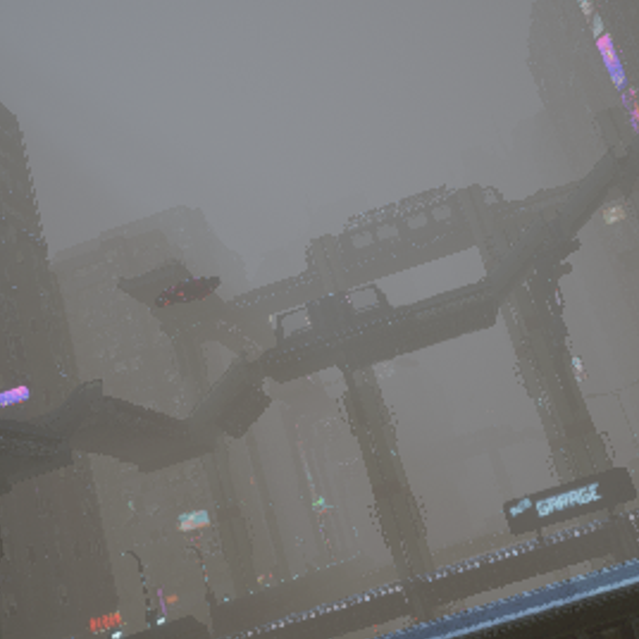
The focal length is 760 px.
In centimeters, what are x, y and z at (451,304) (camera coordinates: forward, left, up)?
(5588, -997, 105)

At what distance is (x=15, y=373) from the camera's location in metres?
55.8

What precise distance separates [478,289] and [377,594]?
22.5 meters

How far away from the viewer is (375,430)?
199ft

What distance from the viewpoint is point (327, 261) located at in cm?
7611

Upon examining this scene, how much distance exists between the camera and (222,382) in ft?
191

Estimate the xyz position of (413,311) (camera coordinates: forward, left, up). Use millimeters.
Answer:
(56311, -7196, 526)

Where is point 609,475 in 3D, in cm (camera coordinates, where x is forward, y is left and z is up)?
(4455, -1753, -944)

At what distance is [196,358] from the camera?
7594cm

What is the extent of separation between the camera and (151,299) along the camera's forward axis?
6967cm

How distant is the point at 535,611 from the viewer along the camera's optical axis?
17717 millimetres

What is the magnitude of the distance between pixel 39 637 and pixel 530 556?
32.0 metres

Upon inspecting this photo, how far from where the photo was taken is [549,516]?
146 feet

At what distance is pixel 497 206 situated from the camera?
249 feet

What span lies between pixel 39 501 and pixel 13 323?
13.6 meters
